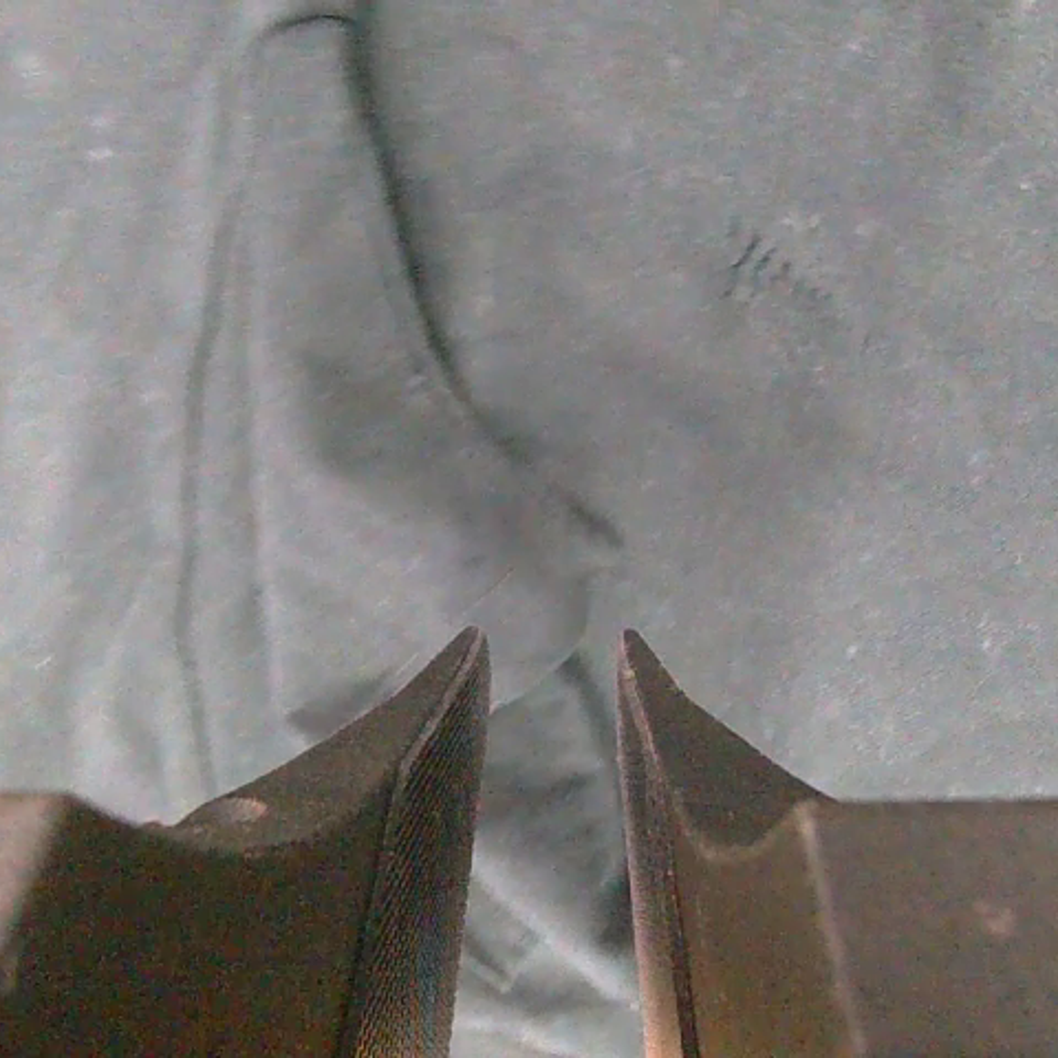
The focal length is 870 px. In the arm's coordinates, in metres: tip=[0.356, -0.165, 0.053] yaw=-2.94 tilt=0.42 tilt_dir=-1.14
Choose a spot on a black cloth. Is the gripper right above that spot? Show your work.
Black cloth: pixel (532, 552)
Spot straight below the gripper: (573, 541)
Error right in the picture ≈ -0.009 m
Error up in the picture ≈ -0.002 m
Picture right, in the arm's axes = (cos(yaw), sin(yaw)) = (cos(-2.94), sin(-2.94)) = (-0.980, -0.200)
Picture up, in the arm's axes = (-sin(yaw), cos(yaw)) = (0.200, -0.980)
Move = error right × picture right + error up × picture up = -0.009 × (-0.980, -0.200) + (-0.002) × (0.200, -0.980) = (0.008, 0.004) m
Goal = tip + move = (0.356, -0.165) + (0.008, 0.004) = (0.364, -0.161) m
Distance to move = √(0.008² + 0.004²) = 0.009 m
Lined up (within 0.02 m)? 0.009 < 0.02, so yes
